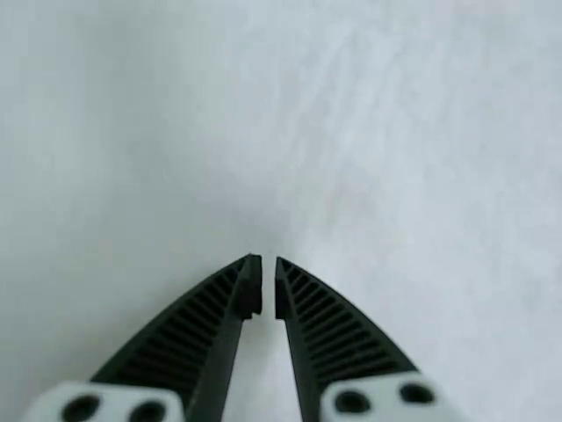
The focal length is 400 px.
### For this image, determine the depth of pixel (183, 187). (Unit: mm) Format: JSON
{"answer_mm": 158}

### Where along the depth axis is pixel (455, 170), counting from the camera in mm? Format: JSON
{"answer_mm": 143}

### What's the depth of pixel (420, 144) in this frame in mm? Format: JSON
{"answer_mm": 146}

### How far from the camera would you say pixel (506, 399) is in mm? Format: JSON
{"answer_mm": 132}

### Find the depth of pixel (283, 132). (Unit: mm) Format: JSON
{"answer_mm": 154}

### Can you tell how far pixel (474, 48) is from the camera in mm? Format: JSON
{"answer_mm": 147}

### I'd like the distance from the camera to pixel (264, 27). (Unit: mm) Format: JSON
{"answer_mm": 161}

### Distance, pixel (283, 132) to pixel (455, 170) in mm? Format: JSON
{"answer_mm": 65}

